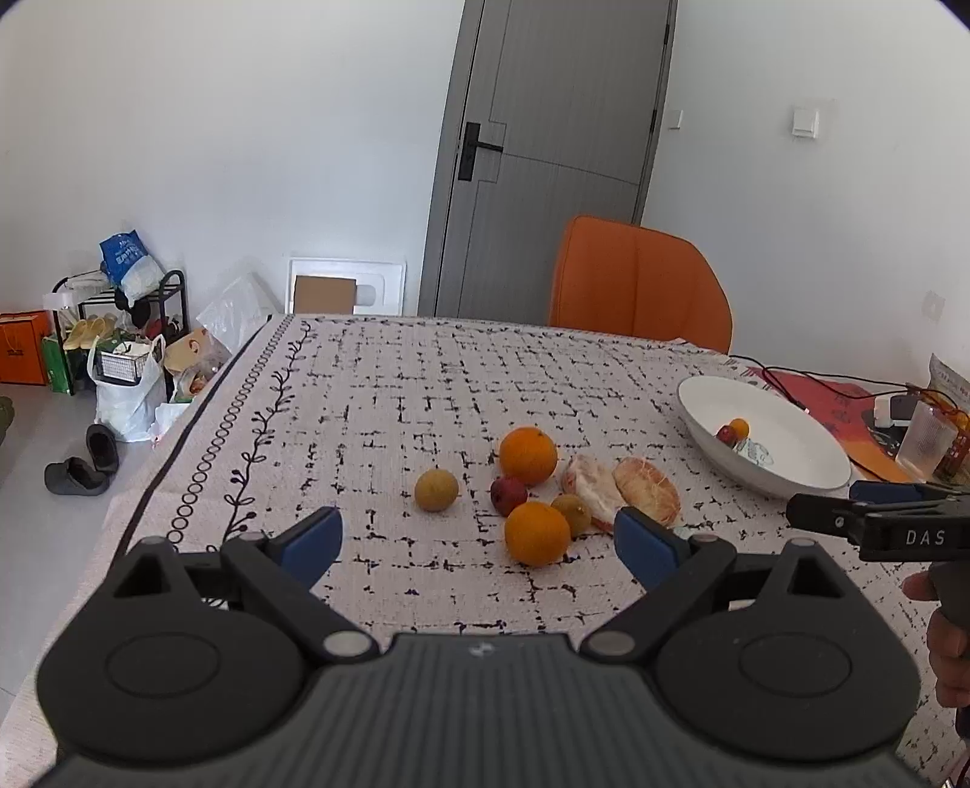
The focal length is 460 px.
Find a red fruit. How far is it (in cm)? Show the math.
Position in the image: (510, 491)
Opposite edges: (493, 505), (521, 482)
Span in the image = sqrt((521 - 493)**2 + (505 - 482)**2) = 36 px
Physical span ~ 2.3 cm
Distance = focal length * physical span / span in the image = 460 * 2.3 / 36 = 29.4 cm
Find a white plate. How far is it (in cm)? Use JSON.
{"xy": [803, 458], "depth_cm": 38.1}
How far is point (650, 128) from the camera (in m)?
1.54
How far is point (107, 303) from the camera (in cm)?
132.0
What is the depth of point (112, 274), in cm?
121.4
